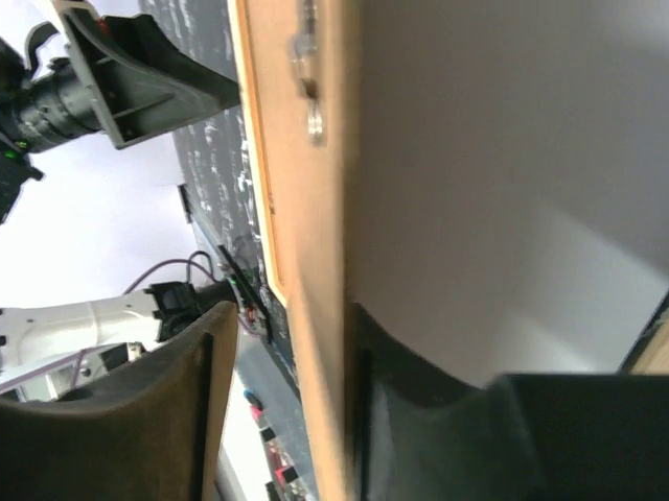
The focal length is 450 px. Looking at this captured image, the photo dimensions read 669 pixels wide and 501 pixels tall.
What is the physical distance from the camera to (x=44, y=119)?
370 millimetres

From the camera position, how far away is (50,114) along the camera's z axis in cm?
36.8

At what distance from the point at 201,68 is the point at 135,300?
1.229 ft

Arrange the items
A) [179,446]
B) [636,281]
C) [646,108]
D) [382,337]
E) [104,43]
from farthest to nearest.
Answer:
[104,43] → [636,281] → [646,108] → [382,337] → [179,446]

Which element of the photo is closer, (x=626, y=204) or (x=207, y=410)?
(x=207, y=410)

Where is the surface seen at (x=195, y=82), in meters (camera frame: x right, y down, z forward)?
(-0.122, -0.147, 0.393)

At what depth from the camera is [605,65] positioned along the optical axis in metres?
0.14

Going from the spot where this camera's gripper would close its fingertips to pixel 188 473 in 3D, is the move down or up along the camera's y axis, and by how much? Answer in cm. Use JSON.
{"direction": "down", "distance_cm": 2.2}

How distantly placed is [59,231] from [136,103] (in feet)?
1.99

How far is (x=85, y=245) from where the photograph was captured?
863 mm

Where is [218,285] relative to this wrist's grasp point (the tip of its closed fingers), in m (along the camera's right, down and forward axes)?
(-0.167, 0.036, 0.559)

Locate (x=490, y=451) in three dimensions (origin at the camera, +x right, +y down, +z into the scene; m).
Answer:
(0.013, 0.016, 0.037)

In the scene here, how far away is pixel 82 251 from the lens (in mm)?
865

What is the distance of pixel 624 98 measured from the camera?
13.6 cm

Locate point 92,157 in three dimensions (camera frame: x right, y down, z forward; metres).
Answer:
(-0.429, -0.166, 0.780)

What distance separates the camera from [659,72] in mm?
127

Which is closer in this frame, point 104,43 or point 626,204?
point 626,204

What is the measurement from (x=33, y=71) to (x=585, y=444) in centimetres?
46.6

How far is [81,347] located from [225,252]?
26.0 centimetres

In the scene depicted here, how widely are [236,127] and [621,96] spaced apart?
0.38 m

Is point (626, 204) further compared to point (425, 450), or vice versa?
point (626, 204)

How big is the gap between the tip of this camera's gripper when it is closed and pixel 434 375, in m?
0.07

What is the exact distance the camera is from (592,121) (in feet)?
0.48

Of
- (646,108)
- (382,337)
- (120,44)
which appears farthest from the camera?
(120,44)

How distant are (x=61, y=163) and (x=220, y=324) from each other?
0.80 meters

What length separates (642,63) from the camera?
129 millimetres

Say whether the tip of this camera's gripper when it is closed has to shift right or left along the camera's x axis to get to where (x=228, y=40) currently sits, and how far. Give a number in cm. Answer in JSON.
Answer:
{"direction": "left", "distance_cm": 7.8}
